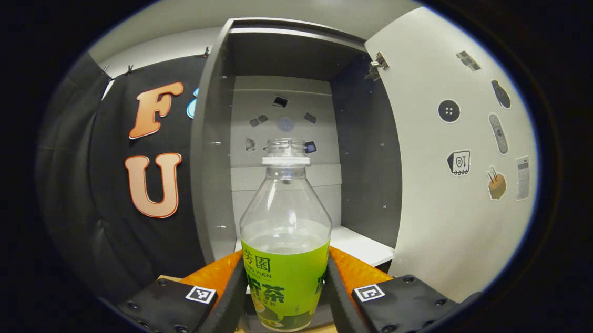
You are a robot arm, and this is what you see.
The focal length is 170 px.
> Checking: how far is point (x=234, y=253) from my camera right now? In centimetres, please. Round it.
12
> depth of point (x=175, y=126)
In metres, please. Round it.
0.56
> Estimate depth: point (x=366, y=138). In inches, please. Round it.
17
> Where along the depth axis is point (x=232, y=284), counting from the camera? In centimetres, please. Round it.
7
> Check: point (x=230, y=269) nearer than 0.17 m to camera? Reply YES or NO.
YES.
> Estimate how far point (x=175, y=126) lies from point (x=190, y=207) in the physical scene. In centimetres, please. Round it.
39
